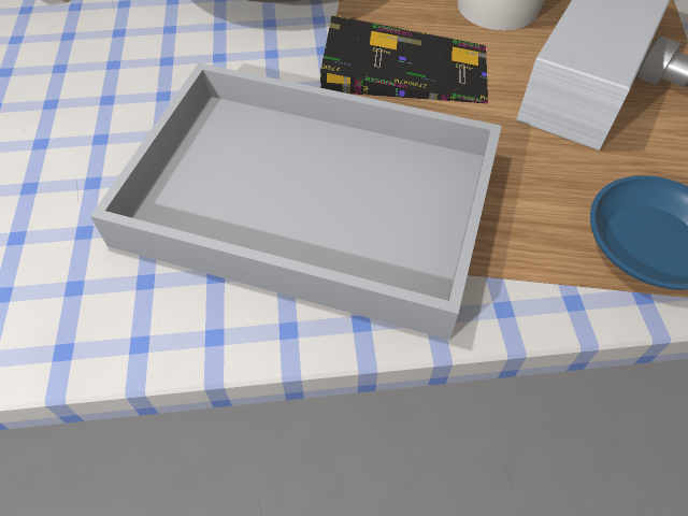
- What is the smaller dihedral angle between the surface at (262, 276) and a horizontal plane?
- 90 deg
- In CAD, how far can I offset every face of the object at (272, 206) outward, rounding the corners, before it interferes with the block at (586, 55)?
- 41 millimeters
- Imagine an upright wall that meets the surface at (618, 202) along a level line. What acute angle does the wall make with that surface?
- 50 deg
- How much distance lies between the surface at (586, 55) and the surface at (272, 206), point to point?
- 218 millimeters
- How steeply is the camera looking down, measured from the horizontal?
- 56 deg
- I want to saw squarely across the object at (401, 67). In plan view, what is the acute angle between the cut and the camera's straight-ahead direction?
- 6 deg
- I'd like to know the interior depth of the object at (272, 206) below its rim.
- 23 millimeters
